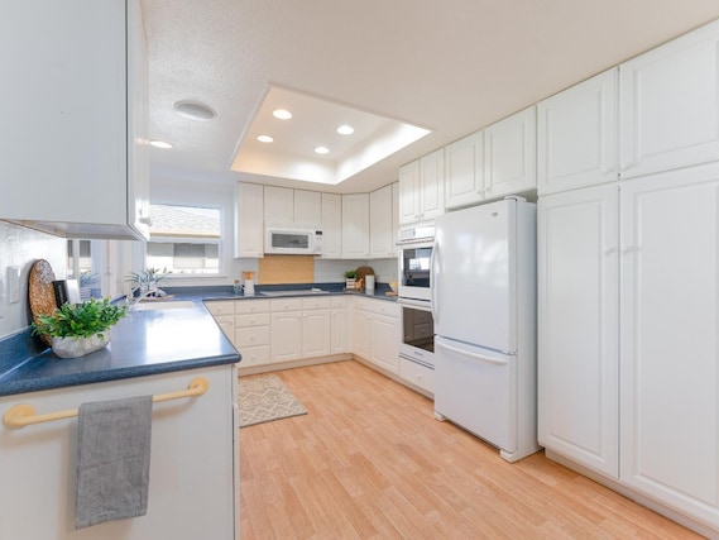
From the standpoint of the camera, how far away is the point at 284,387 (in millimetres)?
3386

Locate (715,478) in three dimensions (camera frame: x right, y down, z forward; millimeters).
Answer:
(1566, 914, 1359)

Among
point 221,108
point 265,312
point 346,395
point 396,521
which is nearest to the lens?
point 396,521

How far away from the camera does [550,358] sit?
2003mm

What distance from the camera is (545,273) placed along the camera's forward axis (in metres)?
2.03

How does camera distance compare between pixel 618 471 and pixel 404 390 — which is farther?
pixel 404 390

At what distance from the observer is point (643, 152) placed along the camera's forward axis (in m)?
1.57

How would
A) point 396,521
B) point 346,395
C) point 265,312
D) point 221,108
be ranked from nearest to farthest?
point 396,521 → point 221,108 → point 346,395 → point 265,312

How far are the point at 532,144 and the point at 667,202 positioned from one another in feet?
2.82

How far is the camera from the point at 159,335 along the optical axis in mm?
1558

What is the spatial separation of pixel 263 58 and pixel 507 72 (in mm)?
1340

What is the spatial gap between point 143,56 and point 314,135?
1.93 metres

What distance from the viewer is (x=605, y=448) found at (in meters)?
1.72

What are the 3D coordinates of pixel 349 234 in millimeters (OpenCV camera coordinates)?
(-131, -499, 4569)

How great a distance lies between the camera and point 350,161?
12.3 ft

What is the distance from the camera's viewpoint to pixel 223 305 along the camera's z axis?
144 inches

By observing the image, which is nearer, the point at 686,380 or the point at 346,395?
the point at 686,380

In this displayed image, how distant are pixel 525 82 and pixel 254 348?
350cm

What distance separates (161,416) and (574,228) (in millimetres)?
2196

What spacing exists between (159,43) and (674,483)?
325cm

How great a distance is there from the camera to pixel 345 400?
3.05 metres

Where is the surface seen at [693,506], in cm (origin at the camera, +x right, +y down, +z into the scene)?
(153, 108, 142)

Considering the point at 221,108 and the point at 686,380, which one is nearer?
the point at 686,380
